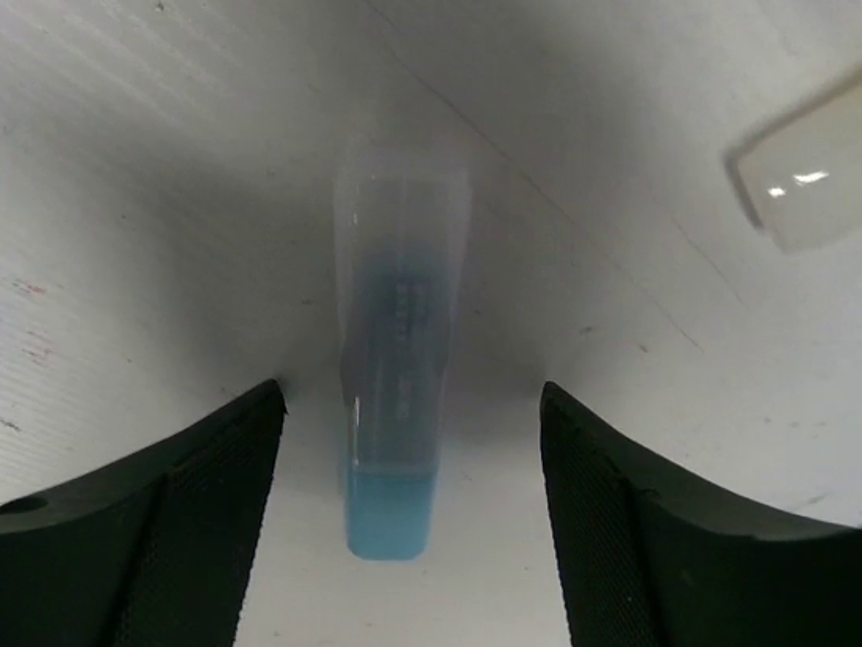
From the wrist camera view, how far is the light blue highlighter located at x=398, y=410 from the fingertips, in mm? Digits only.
17
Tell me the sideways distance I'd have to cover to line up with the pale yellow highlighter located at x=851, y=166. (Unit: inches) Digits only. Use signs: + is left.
-3
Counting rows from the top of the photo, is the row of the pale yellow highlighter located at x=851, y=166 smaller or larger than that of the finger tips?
smaller
